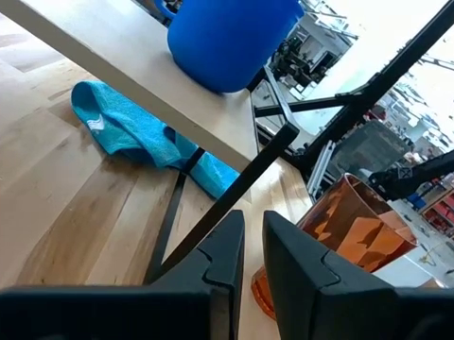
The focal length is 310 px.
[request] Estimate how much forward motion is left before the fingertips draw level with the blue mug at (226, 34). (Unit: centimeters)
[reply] 14.5 centimeters
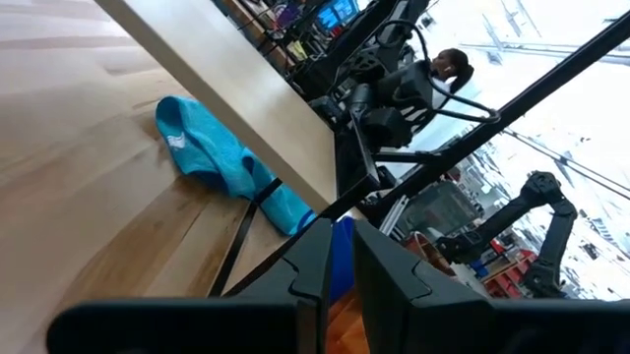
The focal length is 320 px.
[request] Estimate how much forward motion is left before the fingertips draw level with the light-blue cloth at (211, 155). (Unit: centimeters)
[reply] 26.4 centimeters
